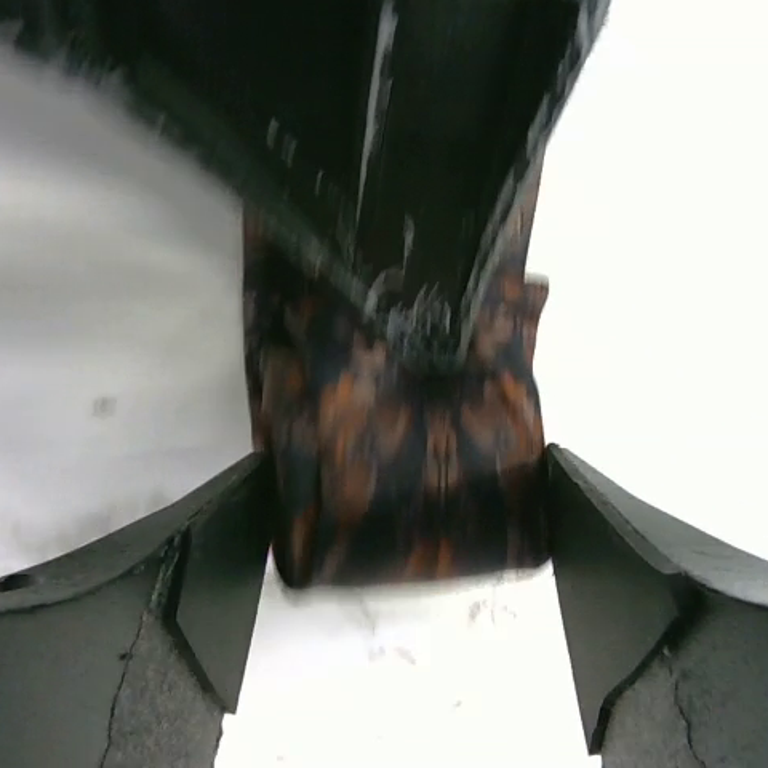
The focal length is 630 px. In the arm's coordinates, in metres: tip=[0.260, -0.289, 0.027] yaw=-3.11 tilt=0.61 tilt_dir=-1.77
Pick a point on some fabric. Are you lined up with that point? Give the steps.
Fabric: at (413, 472)
Spot straight below the gripper: (407, 465)
Offset right in the image ~ -0.002 m
Offset up in the image ~ 0.008 m
Image right, in the arm's axes = (cos(yaw), sin(yaw)) = (cos(-3.11), sin(-3.11)) = (-1.000, -0.032)
Image up, in the arm's axes = (-sin(yaw), cos(yaw)) = (0.032, -1.000)
Move = offset right * image right + offset up * image up = -0.002 * (-1.000, -0.032) + 0.008 * (0.032, -1.000) = (0.002, -0.008) m
Goal = tip + move = (0.260, -0.289) + (0.002, -0.008) = (0.262, -0.297) m
Distance to move = sqrt(0.002**2 + (-0.008)**2) = 0.008 m
Lined up (within 0.02 m)? 0.008 < 0.02, so yes
